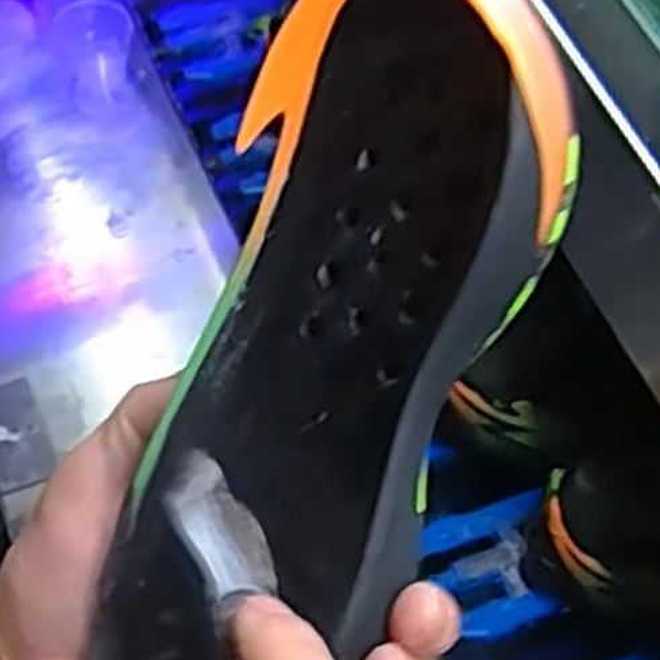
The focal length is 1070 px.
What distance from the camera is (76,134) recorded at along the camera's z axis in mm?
947

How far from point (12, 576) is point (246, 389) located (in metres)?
0.098

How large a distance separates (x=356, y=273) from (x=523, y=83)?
0.070m

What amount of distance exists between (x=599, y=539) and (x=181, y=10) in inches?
26.34

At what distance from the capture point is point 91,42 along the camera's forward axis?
3.218 feet

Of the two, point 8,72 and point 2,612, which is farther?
point 8,72

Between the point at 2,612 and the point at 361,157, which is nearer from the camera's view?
the point at 361,157

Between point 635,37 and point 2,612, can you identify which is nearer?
point 2,612

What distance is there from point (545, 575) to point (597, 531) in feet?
0.242

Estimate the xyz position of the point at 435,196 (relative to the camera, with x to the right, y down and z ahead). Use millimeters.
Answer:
(26, -33, 277)

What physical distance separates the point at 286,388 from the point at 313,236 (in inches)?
1.67

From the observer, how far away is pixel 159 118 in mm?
966

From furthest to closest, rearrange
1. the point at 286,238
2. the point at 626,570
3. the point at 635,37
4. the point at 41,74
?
the point at 41,74, the point at 626,570, the point at 635,37, the point at 286,238

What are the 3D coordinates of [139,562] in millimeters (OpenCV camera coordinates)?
(-58, 70, 316)

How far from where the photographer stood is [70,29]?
98.7cm

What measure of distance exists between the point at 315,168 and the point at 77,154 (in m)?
0.683

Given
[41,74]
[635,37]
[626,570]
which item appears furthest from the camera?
[41,74]

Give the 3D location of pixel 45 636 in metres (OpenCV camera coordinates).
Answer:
(-0.087, 0.093, 0.315)

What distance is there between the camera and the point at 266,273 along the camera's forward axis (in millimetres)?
304

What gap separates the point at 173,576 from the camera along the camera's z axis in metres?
0.314

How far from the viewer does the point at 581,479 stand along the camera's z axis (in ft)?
2.211

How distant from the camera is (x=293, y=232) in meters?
0.301

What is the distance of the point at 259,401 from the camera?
306 millimetres
